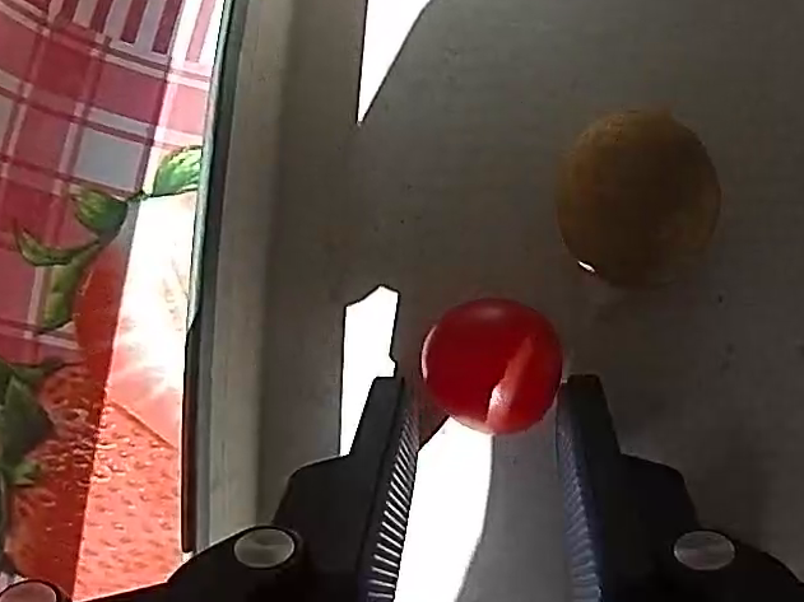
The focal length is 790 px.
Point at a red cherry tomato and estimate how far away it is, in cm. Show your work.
Location: (491, 354)
Edge pixels: (423, 347), (559, 381)
Apparent span = √((559 − 423)² + (381 − 347)²) = 140 px
Physical span ≈ 2.1 cm
Depth = focal length × physical span ÷ apparent span = 790 × 2.1 ÷ 140 = 11.8 cm
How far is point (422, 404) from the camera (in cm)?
12.9
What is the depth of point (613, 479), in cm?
9.4
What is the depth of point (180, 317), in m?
0.132
